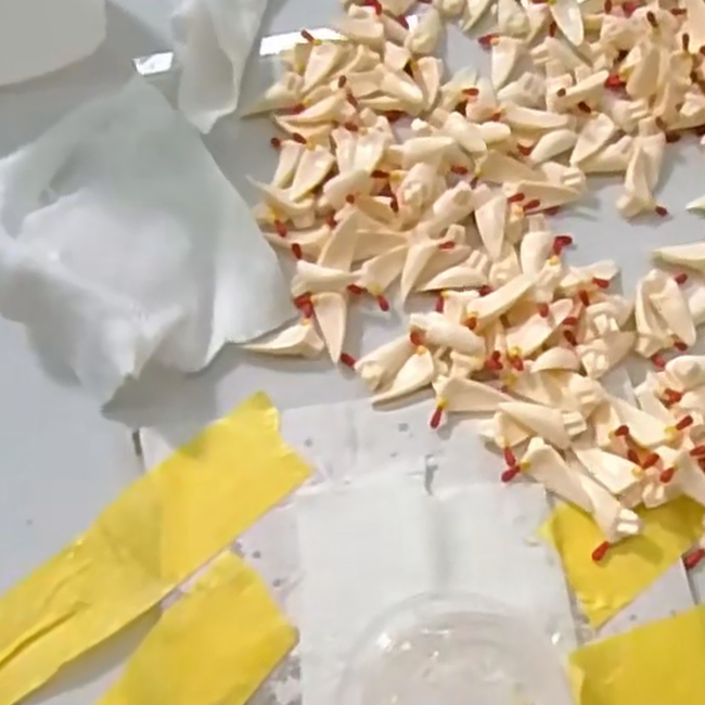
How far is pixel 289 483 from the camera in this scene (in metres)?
0.162

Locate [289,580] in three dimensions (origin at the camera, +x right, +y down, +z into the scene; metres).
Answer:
(-0.011, 0.040, 0.155)

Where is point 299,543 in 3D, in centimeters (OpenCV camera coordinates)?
(-0.9, 3.4, 15.7)

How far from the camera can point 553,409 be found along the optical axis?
6.33 inches

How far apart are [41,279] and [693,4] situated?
0.155 metres

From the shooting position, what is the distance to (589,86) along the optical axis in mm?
189

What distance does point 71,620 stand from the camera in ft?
0.512

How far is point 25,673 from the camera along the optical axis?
15.4 cm

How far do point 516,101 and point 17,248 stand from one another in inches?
4.32

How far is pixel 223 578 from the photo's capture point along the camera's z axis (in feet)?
0.508

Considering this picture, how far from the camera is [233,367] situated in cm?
17.4

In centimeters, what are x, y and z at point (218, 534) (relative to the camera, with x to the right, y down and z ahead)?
(-2.4, 3.3, 15.9)

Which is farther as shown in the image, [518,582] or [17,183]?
[17,183]

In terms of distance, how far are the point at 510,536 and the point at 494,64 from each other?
11.0cm

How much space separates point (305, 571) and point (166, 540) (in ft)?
0.085

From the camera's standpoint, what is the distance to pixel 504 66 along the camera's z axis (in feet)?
0.644

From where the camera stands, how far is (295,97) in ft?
0.636

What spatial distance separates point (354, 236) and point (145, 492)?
6.4cm

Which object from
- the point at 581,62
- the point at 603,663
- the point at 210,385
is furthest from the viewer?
the point at 581,62

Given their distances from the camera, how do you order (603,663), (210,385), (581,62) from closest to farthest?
1. (603,663)
2. (210,385)
3. (581,62)

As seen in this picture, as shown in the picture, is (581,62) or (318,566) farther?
(581,62)

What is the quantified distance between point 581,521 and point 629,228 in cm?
6.6
